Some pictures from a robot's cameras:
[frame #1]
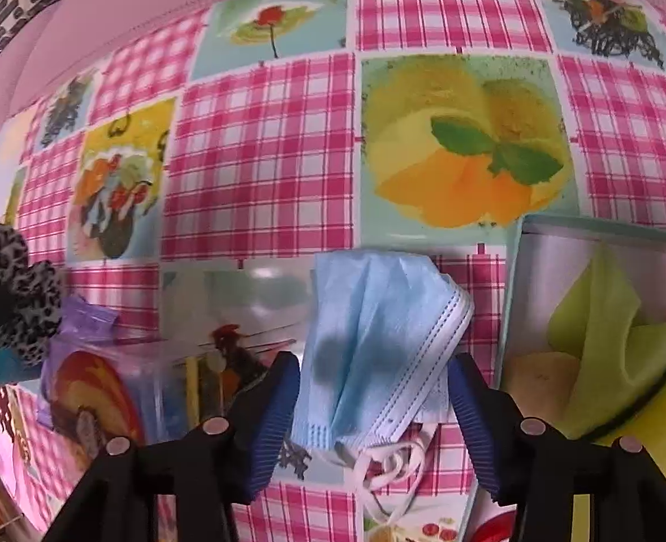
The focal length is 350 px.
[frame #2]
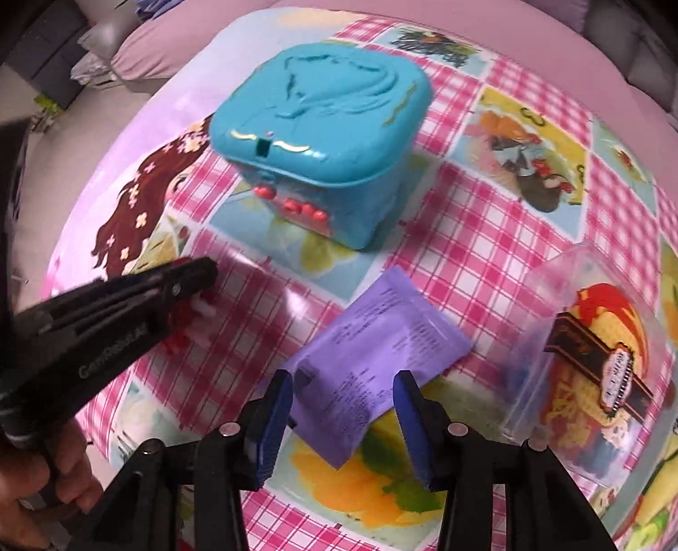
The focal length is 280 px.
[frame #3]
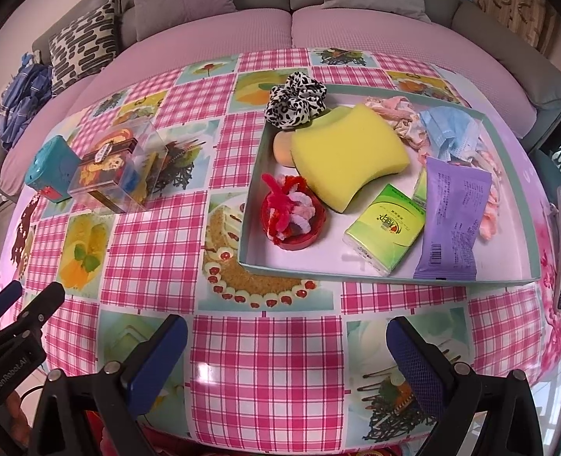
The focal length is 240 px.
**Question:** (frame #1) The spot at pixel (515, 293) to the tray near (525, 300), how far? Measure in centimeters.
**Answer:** 0.6 centimetres.

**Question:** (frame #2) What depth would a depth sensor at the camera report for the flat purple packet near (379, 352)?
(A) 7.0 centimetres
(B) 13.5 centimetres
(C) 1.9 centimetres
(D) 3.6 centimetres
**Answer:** B

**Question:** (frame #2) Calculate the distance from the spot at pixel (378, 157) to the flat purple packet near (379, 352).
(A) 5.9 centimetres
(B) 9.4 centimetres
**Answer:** B

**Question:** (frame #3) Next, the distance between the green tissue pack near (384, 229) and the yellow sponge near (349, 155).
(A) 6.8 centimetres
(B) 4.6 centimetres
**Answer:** A

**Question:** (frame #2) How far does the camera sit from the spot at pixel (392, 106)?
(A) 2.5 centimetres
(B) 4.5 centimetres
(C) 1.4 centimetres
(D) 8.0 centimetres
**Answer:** D

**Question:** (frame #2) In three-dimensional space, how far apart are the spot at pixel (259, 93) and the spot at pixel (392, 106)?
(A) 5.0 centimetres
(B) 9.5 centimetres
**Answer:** A

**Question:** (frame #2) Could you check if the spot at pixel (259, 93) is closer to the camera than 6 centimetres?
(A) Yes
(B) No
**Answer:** B

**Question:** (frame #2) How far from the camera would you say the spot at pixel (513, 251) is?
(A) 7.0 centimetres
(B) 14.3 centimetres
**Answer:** B

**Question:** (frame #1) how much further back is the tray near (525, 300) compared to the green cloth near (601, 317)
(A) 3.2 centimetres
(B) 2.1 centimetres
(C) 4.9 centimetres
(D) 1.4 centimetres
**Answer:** A

